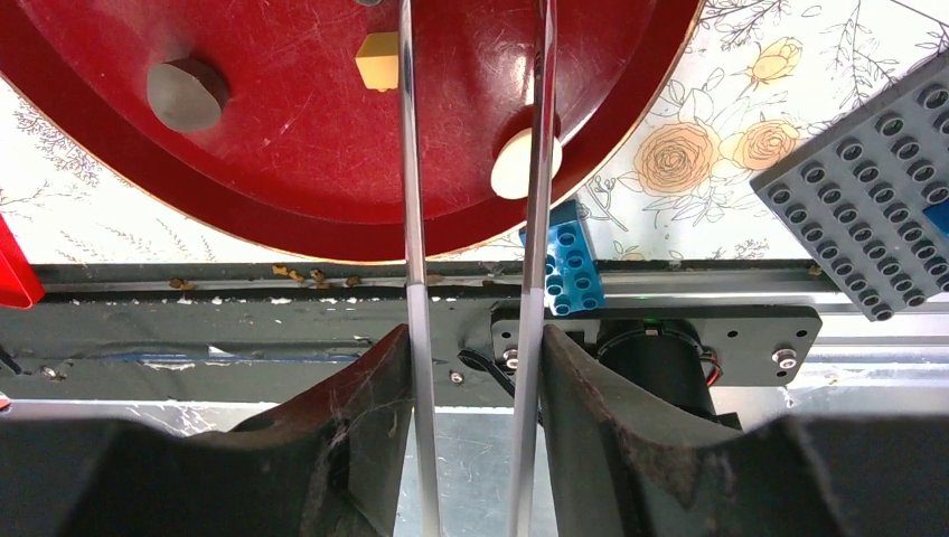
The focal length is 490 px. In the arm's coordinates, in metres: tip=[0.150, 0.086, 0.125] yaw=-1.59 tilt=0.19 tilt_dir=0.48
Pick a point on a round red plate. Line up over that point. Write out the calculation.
Round red plate: at (284, 176)
Where the gripper would land: (498, 170)
Offset right in the picture: about -0.117 m
Offset up in the picture: about -0.016 m
Picture right, in the arm's axes = (cos(yaw), sin(yaw)) = (cos(-1.59), sin(-1.59)) = (-0.019, -1.000)
Picture up, in the arm's axes = (-sin(yaw), cos(yaw)) = (1.000, -0.019)
Move = offset right * picture right + offset up * picture up = -0.117 * (-0.019, -1.000) + (-0.016) * (1.000, -0.019) = (-0.014, 0.117) m
Target = tip + move = (0.150, 0.086) + (-0.014, 0.117) = (0.136, 0.203) m
Length of the move = sqrt((-0.014)^2 + 0.117^2) = 0.118 m
Lined up before the move (within 0.02 m)? 0.118 >= 0.02, so no
